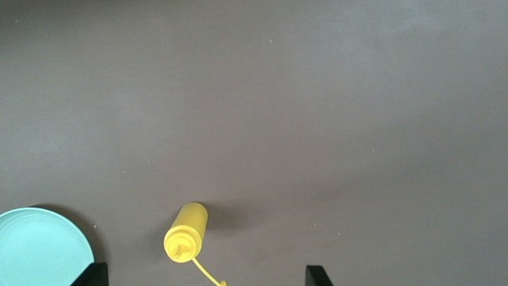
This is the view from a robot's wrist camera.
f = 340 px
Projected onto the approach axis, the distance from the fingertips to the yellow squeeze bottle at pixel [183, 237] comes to 24.5 centimetres.
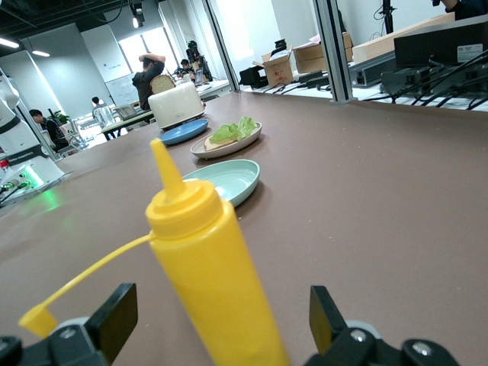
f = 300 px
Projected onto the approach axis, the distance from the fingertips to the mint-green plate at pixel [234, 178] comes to 37.7 centimetres.
